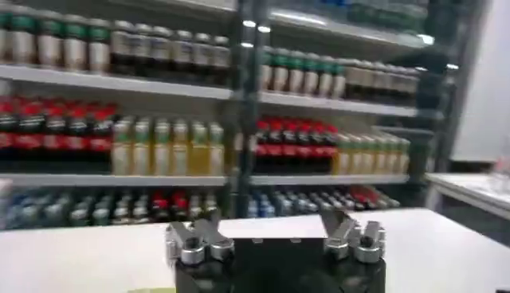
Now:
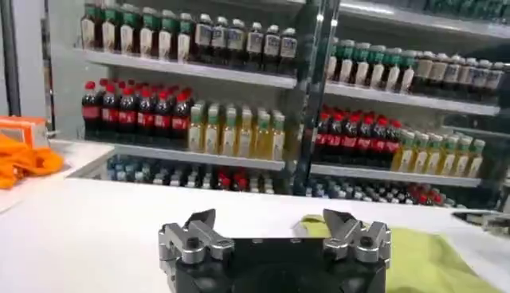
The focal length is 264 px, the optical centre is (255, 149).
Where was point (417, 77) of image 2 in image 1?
[347, 84]
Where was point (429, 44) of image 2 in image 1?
[354, 52]
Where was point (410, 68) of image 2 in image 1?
[341, 75]
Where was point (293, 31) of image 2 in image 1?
[226, 40]
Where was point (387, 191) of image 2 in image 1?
[329, 195]
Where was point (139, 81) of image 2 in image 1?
[49, 98]
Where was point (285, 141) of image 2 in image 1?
[225, 154]
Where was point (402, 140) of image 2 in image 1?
[338, 144]
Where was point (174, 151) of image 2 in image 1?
[97, 176]
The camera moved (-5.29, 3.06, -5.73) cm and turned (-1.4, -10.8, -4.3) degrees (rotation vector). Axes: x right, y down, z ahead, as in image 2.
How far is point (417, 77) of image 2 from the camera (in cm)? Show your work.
Same point in image 1: (347, 84)
Lens distortion: small
With the camera's turn undone = (347, 84) rotated by (1.4, 10.8, 4.3) degrees = (414, 81)
Disparity in y = 81 - 77 = 4 px, too small to triangulate
Estimated depth ≈ 121.4 cm
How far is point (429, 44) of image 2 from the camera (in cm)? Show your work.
Same point in image 1: (354, 52)
Lens distortion: small
With the camera's turn undone = (354, 52) rotated by (1.4, 10.8, 4.3) degrees = (426, 45)
Disparity in x = 426 - 429 = -3 px, too small to triangulate
Estimated depth ≈ 141.8 cm
